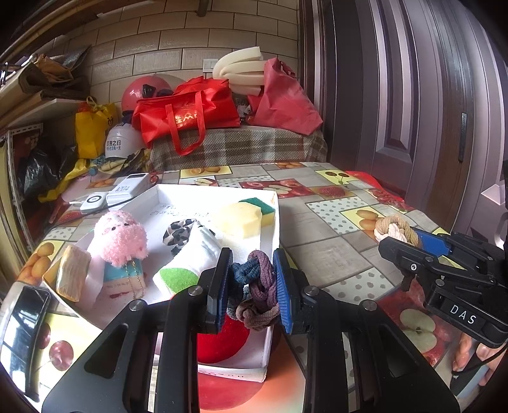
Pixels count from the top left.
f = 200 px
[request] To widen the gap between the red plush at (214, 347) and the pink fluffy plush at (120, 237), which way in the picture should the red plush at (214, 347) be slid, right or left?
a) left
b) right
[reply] b) right
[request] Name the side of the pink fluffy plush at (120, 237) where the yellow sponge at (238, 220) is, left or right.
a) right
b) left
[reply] a) right
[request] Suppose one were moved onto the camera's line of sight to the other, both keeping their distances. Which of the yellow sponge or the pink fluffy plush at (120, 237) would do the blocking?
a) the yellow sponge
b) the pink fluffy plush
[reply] b) the pink fluffy plush
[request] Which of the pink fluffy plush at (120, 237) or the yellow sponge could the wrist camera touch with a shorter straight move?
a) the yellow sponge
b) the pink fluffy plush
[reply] b) the pink fluffy plush
